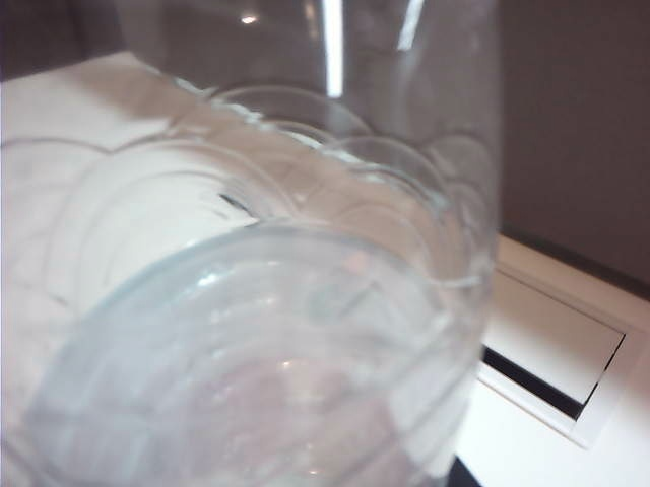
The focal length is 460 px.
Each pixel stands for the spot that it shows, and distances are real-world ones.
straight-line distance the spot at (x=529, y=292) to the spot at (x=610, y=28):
8 inches
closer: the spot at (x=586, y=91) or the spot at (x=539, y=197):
The spot at (x=586, y=91)
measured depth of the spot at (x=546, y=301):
14 inches
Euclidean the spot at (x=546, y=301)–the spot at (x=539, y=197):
3 inches
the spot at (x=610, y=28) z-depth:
11 inches
